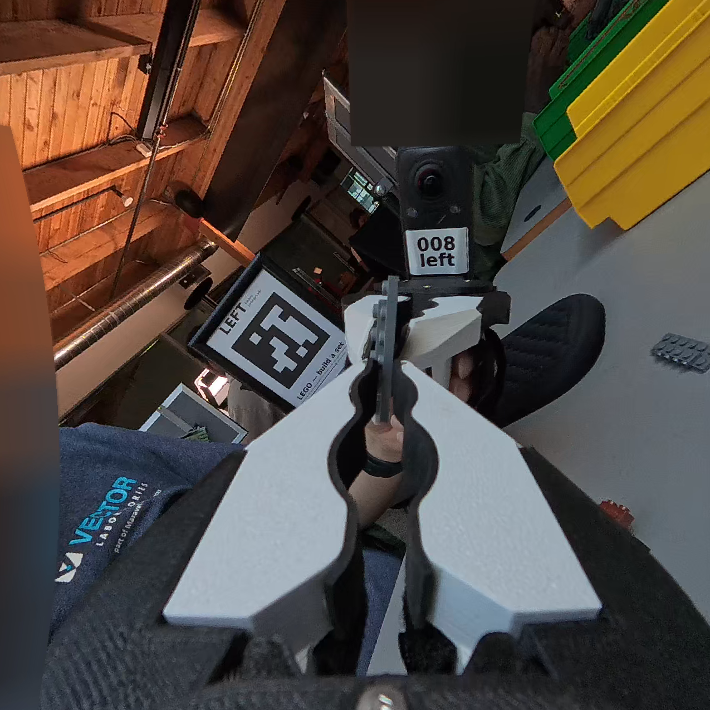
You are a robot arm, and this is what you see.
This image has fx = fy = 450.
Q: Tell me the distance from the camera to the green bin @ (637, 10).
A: That's 22.7 inches.
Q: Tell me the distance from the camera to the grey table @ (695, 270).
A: That's 12.0 inches.
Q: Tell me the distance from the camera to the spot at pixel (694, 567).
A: That's 6.5 inches.
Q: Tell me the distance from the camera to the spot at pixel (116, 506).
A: That's 15.0 inches.
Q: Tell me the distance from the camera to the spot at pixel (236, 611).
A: That's 2.5 inches.
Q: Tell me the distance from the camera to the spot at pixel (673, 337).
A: That's 10.6 inches.
